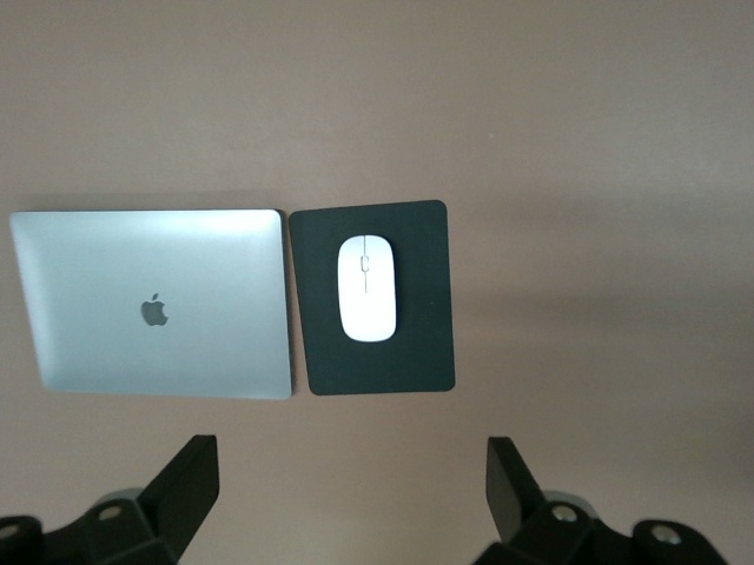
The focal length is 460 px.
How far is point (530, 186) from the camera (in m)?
0.449
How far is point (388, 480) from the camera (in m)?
0.534
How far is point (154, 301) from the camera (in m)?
0.501
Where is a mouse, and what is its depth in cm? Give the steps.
Location: (365, 256)
Opposite edges: (364, 234), (368, 341)
Size in pixels = √((368 - 364)² + (341 - 234)²) = 107 px
True size ≈ 11.4 cm
Depth = focal length × true size / size in pixels = 460 × 11.4 / 107 = 49.0 cm
